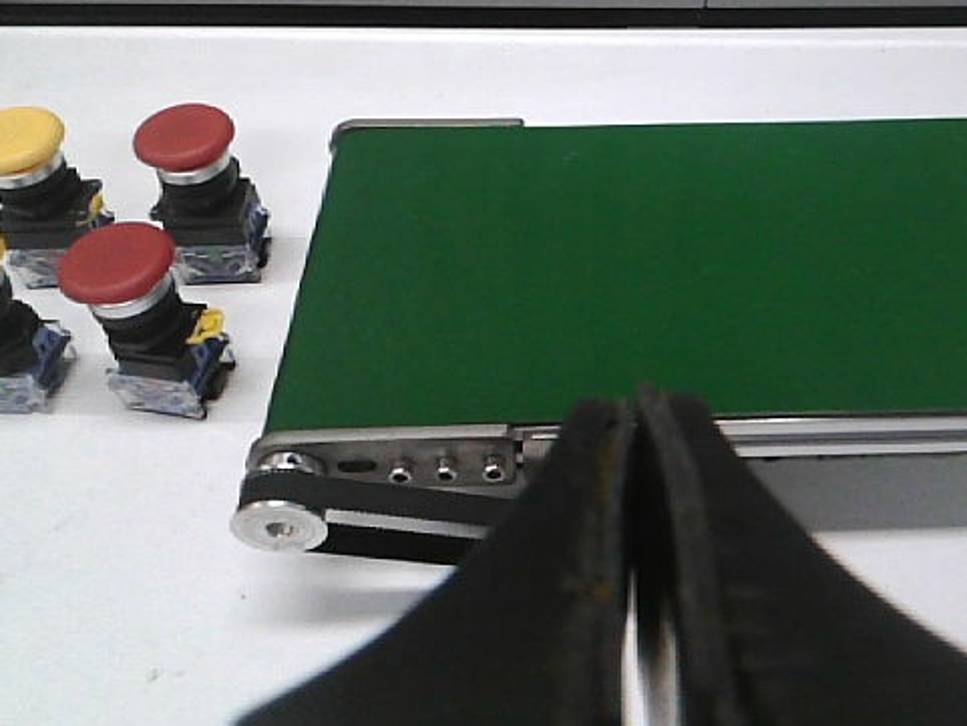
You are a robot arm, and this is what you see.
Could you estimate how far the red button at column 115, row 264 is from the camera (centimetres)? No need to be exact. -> 34 centimetres
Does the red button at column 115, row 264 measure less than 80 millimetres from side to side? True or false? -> true
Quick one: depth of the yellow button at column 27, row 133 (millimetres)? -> 391 millimetres
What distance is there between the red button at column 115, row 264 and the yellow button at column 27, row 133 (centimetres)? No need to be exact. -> 9 centimetres
